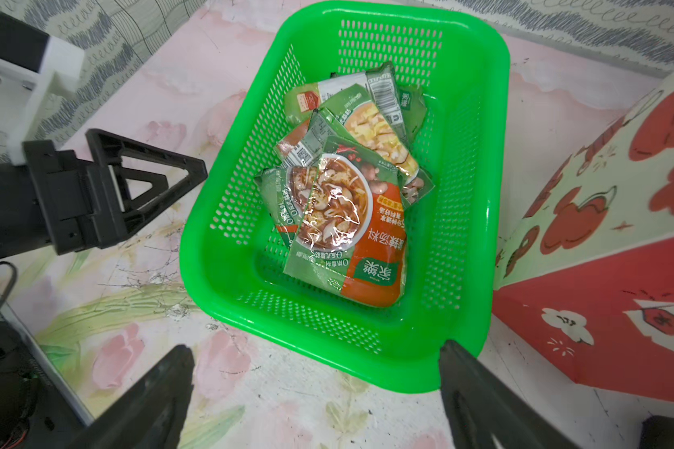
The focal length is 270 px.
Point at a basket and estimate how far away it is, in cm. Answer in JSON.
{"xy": [448, 53], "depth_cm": 33.8}
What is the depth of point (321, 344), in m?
0.208
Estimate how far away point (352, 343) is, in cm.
21.8
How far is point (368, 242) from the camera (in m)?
0.276
